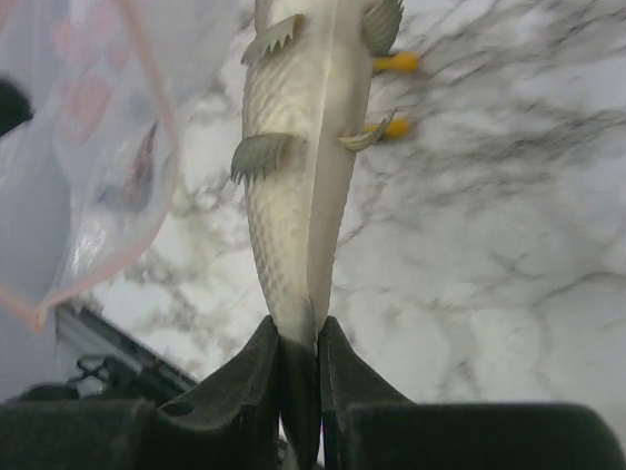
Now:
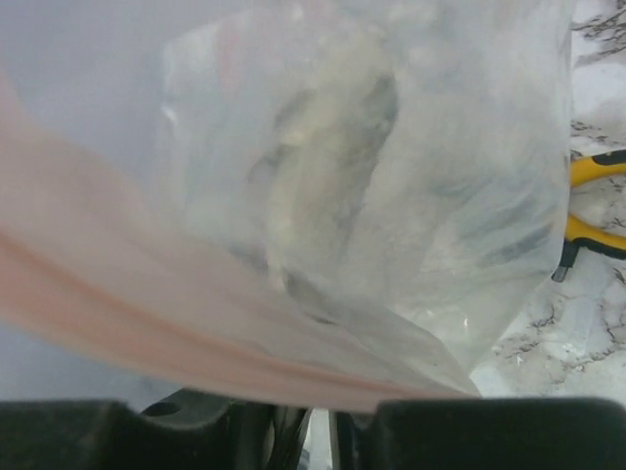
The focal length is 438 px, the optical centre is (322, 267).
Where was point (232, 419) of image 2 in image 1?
on the gripper
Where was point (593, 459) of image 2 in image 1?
on the gripper
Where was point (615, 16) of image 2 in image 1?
out of view
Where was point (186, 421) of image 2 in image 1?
on the gripper
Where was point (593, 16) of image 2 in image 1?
out of view
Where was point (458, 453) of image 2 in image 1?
on the gripper
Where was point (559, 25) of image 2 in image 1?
out of view
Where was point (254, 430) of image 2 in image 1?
on the gripper
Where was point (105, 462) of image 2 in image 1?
on the gripper
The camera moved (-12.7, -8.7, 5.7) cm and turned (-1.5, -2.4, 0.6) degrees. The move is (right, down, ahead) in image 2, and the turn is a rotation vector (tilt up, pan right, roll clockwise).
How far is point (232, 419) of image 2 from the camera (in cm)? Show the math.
In image 1: it moves with the camera, so can't triangulate
Depth: about 6.8 cm
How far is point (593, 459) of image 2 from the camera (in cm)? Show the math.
In image 1: it moves with the camera, so can't triangulate
Depth: about 3.1 cm
